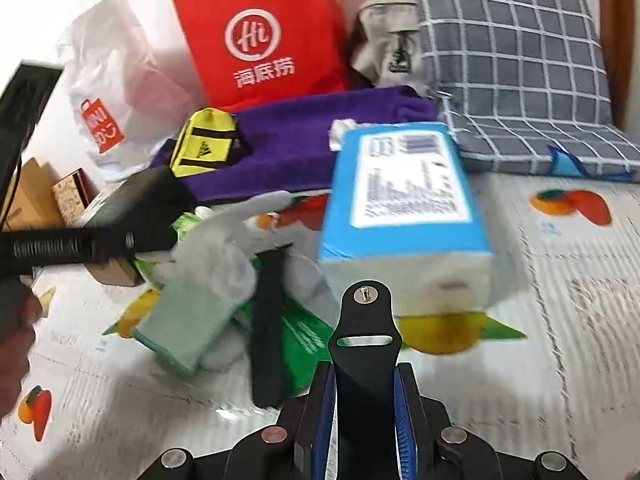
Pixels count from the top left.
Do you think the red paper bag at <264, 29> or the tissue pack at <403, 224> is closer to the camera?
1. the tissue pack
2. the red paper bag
1.
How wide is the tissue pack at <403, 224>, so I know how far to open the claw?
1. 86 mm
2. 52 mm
1.
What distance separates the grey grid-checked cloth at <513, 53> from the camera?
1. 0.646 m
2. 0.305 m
2.
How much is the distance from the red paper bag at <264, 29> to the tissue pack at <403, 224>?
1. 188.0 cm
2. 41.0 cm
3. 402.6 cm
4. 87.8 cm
2.
